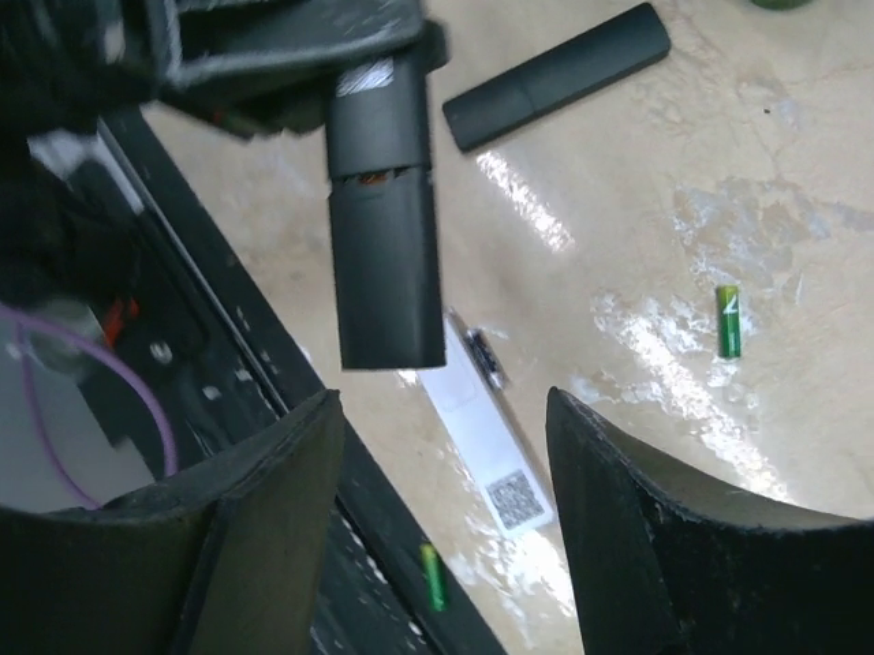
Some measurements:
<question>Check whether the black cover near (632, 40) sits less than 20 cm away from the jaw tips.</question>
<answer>No.</answer>
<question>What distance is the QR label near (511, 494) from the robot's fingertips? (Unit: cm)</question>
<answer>19.4 cm.</answer>
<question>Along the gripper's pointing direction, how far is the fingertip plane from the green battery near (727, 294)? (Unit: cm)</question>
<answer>14.0 cm.</answer>
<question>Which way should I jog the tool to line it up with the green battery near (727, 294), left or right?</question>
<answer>Right.</answer>
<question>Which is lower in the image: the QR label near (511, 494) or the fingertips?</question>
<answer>The QR label near (511, 494).</answer>
